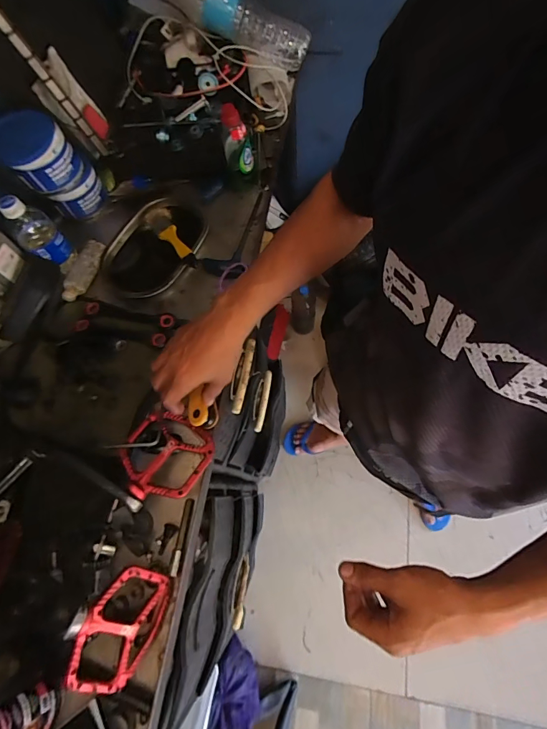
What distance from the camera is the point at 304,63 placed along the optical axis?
0.778 metres

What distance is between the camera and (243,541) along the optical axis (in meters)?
0.833

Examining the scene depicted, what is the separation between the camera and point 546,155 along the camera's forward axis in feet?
0.474

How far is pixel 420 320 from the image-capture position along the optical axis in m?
0.256

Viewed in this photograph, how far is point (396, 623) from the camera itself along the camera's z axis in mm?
394

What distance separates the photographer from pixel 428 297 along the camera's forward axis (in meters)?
0.234

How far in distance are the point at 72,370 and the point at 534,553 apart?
644mm

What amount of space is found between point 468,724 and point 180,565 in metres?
1.108

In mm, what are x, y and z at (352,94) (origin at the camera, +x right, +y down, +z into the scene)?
(222, -759, 947)

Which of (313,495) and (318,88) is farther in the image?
(313,495)

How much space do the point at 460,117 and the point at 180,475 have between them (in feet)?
1.785

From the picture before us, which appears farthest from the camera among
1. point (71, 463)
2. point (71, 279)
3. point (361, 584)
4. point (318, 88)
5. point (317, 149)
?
point (317, 149)

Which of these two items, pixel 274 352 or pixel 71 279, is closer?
pixel 71 279

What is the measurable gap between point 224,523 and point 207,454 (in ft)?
0.665

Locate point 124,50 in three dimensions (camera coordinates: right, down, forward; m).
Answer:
(-0.352, -0.743, 0.799)

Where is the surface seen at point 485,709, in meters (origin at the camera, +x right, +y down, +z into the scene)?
(0.574, 0.905, 1.171)

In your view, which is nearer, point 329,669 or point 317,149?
point 317,149

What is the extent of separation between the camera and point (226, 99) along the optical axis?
28.56 inches

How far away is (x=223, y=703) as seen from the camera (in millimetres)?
1115

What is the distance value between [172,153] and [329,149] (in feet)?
1.945

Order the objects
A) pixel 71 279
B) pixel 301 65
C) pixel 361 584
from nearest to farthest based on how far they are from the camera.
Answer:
pixel 361 584
pixel 71 279
pixel 301 65

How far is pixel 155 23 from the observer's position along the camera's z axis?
752 millimetres

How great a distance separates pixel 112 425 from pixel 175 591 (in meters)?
0.233
